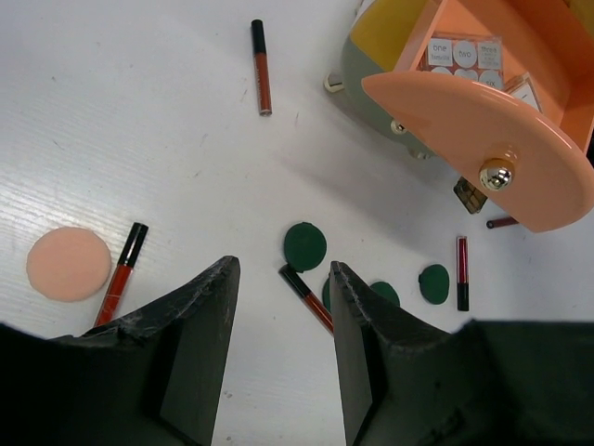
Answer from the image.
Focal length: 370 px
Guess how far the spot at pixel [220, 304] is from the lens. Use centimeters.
About 12.0 centimeters
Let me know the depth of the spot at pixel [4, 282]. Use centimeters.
About 27.4 centimeters
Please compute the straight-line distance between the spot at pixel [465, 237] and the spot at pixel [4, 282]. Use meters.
About 0.519 meters
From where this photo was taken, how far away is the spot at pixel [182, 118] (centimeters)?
About 35.2 centimeters
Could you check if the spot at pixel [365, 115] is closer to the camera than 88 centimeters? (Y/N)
Y
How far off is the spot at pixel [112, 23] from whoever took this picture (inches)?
About 13.0 inches
